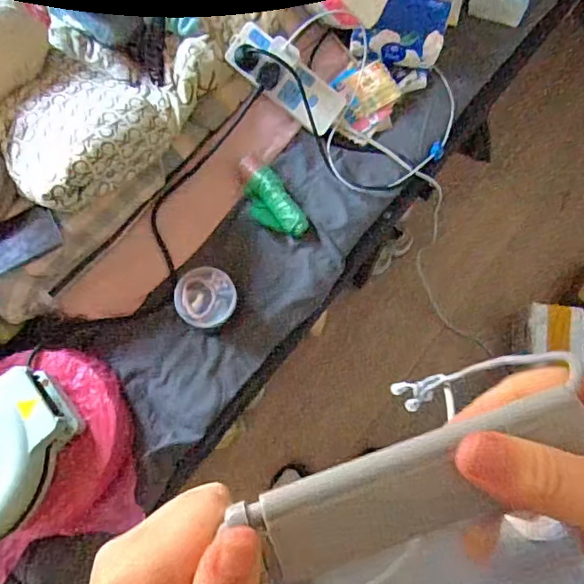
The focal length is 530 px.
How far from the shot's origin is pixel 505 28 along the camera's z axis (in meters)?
0.877

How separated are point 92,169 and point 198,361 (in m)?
0.298

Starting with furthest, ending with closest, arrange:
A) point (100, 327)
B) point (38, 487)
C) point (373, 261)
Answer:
point (373, 261), point (100, 327), point (38, 487)

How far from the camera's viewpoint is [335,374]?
1184 millimetres

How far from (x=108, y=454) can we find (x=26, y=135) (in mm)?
412

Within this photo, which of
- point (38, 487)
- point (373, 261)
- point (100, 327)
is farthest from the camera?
point (373, 261)

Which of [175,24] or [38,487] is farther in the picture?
[175,24]

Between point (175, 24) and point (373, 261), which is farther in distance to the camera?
point (373, 261)

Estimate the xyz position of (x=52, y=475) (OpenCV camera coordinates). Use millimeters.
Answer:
(-294, 226, 647)

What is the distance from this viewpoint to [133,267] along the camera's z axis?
0.775 meters

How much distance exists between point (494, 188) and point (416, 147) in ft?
1.814

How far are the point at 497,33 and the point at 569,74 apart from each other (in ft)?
1.929

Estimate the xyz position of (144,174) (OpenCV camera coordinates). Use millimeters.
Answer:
(-208, -165, 739)

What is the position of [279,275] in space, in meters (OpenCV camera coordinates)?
(-0.019, -0.024, 0.781)

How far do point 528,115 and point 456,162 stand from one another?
0.252 metres

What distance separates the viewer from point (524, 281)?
1223 mm

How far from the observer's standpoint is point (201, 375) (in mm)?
754

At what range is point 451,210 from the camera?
51.28 inches

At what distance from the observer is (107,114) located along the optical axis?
662 mm

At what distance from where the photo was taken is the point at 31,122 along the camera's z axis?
0.643 meters

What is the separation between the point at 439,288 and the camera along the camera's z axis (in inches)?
50.54

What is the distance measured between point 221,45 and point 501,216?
793 millimetres

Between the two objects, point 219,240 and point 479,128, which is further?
point 479,128
